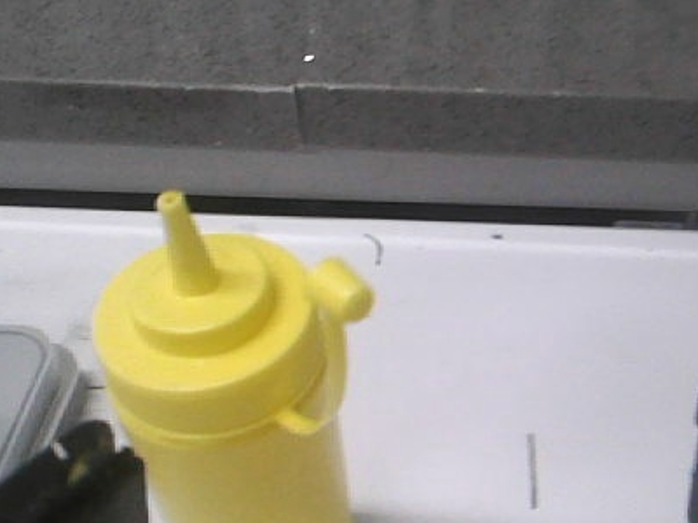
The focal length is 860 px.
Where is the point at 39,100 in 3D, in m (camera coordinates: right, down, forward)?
(-0.166, -0.087, 0.472)

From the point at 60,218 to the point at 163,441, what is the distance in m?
0.33

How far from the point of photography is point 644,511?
0.36 m

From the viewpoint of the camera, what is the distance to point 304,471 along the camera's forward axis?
253 mm

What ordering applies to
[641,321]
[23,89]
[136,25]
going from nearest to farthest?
[641,321], [23,89], [136,25]

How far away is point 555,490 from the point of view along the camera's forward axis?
0.37 meters

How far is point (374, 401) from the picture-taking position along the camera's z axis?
0.41 m

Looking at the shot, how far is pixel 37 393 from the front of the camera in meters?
0.38

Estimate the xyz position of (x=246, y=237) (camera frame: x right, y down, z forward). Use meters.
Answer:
(-0.029, -0.007, 0.246)

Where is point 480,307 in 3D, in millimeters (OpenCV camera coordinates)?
(70, 24, 452)

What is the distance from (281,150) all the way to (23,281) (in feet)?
0.52

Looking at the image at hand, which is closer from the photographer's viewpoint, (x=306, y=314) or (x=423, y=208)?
(x=306, y=314)

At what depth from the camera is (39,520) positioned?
0.09 metres

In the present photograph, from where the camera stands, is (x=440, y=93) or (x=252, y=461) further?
(x=440, y=93)

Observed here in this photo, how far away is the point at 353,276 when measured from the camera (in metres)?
0.17

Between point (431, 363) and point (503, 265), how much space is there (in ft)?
0.27

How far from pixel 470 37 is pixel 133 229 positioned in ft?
0.74

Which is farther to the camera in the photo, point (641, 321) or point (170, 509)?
point (641, 321)

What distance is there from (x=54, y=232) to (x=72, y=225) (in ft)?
0.03

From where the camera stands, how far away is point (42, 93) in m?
0.47

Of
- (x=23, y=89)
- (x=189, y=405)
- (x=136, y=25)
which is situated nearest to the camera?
(x=189, y=405)

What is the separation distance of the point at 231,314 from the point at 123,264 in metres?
0.29

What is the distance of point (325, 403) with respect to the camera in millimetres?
237
